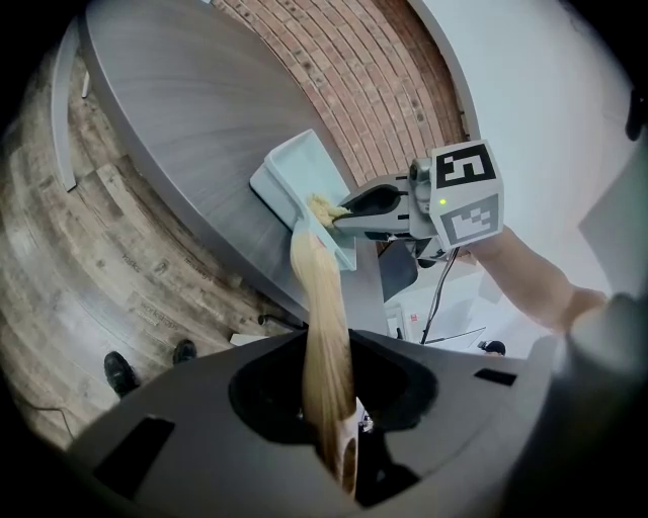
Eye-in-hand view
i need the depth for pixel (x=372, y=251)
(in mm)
578 millimetres from the camera.
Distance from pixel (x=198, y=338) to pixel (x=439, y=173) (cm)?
Approximately 89.4 centimetres.
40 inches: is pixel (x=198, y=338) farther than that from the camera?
no
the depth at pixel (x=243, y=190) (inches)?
4.5 inches from the camera.
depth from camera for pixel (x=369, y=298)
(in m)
Estimated at 0.357 metres.
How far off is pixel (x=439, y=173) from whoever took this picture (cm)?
Its depth is about 11.3 centimetres.
